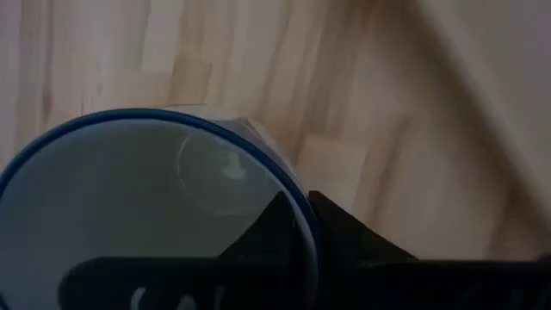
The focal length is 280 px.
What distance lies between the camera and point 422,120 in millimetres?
169

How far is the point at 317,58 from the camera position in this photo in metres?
0.169

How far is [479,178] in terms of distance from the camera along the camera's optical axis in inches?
6.73

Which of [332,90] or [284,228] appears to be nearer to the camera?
[284,228]

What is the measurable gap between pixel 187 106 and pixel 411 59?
5.57 inches

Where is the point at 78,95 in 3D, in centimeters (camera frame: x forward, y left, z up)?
(18.5, 13.3, 4.2)

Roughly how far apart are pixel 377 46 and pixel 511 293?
0.157 metres

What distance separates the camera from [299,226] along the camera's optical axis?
0.270 feet

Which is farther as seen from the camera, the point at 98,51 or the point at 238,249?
the point at 98,51

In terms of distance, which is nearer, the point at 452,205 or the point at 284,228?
the point at 284,228

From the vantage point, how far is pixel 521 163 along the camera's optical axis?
0.133 meters

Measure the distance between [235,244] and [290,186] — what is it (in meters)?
0.021

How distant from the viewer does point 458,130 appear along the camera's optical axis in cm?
16.8

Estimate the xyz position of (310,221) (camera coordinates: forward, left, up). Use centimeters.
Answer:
(8.0, -0.9, -1.8)

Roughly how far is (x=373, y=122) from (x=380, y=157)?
0.022m

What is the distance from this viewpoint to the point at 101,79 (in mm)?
183

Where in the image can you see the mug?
(112,189)

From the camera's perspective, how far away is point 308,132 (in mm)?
176
